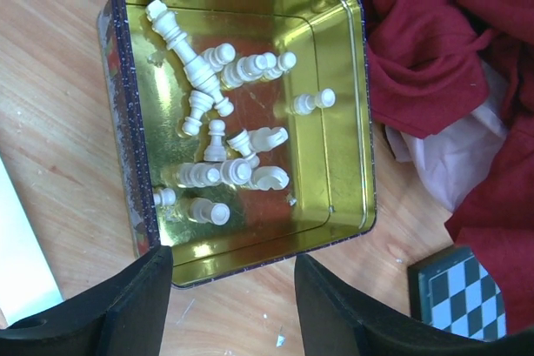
Along the tool axis, the dark red garment at (523, 219) sits beyond the tool tip by 10.6 cm.
Along the tool axis, the small cream pawn at (307, 102) sits beyond the tool tip by 17.0 cm.
The side of the gripper that the dark red garment at (523, 219) is on is the right.
Compared with the jaws, the small cream pawn at (307, 102) is off to the right.
